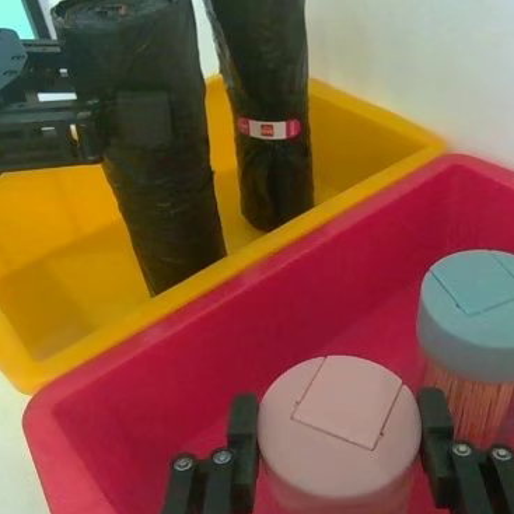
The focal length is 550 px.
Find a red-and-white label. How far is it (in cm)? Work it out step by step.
Pixel: (254, 129)
Edge pixels: (238, 128), (300, 130)
Span in the image = sqrt((300 - 238)^2 + (130 - 128)^2) = 62 px
Actual span ≈ 3.4 cm
Depth = focal length * actual span / span in the image = 550 * 3.4 / 62 = 30.2 cm
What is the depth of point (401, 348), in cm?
27.7
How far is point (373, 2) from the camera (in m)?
0.295
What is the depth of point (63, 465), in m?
0.169
